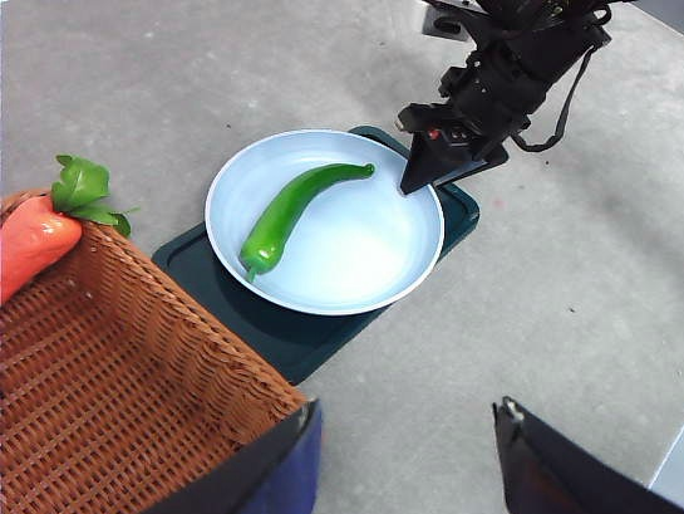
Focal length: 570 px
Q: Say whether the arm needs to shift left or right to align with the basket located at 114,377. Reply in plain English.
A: The lateral correction needed for the basket located at 114,377 is to the left.
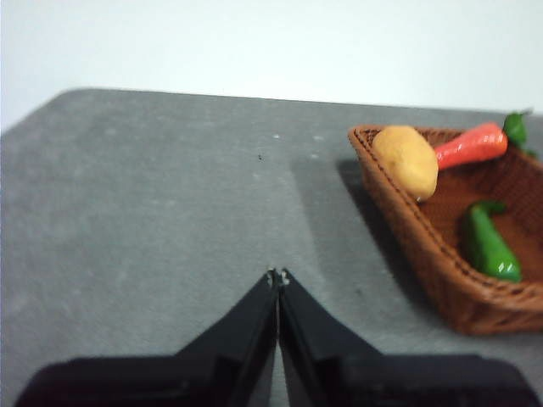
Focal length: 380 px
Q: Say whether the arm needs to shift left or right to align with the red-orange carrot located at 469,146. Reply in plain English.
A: The lateral correction needed for the red-orange carrot located at 469,146 is to the right.
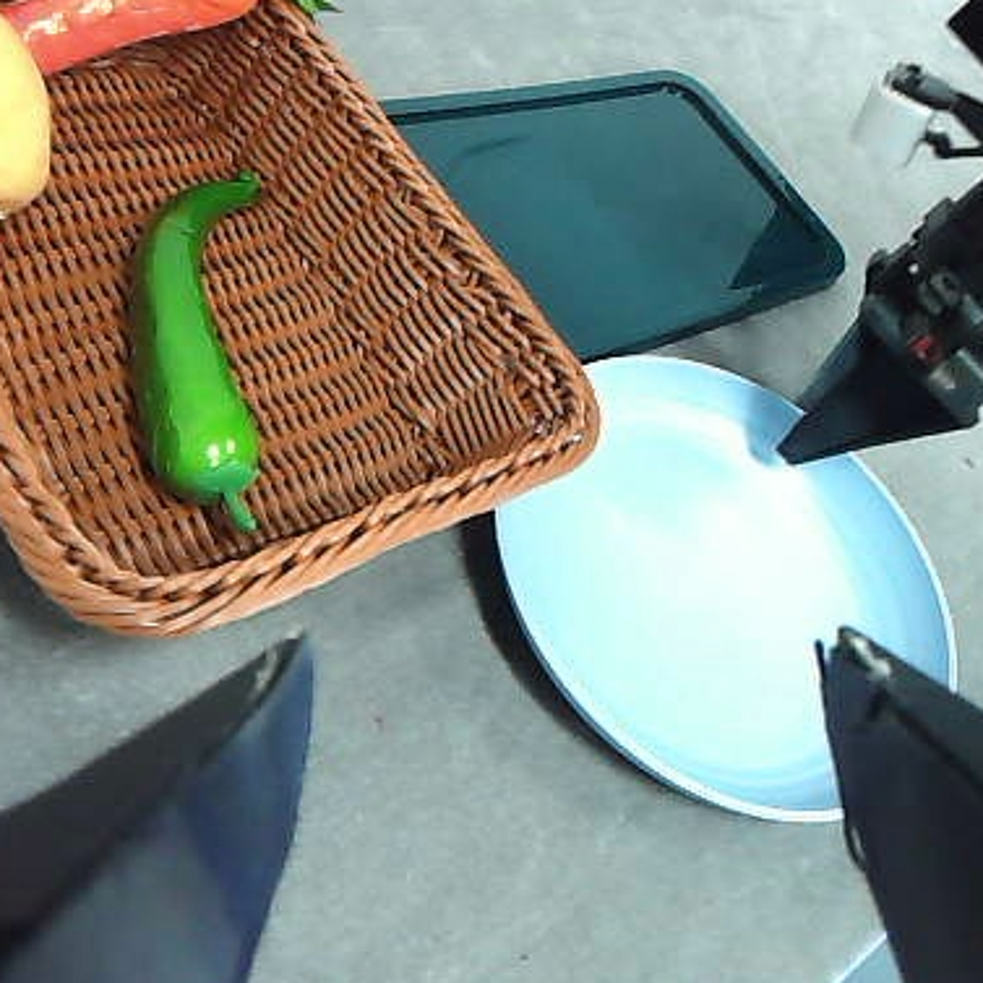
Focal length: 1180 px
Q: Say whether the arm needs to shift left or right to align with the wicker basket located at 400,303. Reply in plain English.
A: The lateral correction needed for the wicker basket located at 400,303 is to the left.
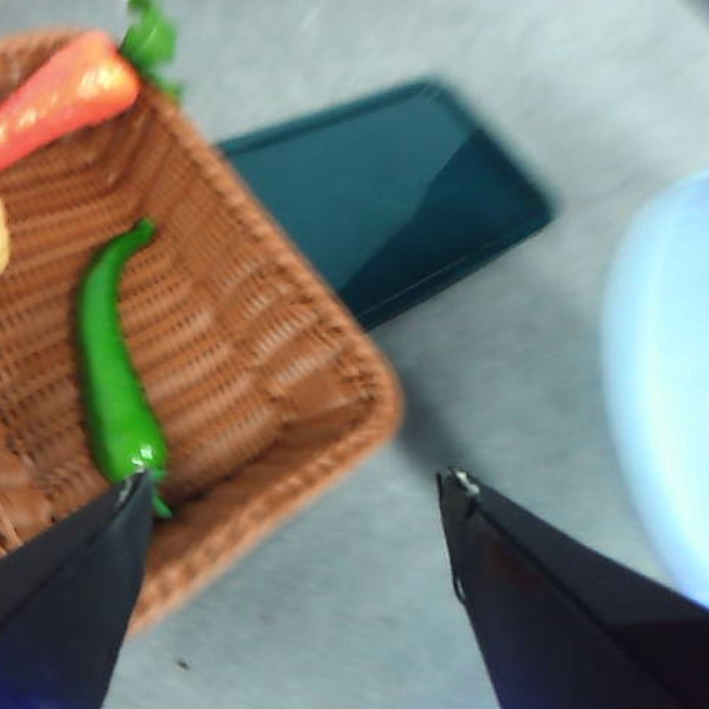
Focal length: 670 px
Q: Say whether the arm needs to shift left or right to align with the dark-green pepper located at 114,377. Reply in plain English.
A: The lateral correction needed for the dark-green pepper located at 114,377 is to the left.
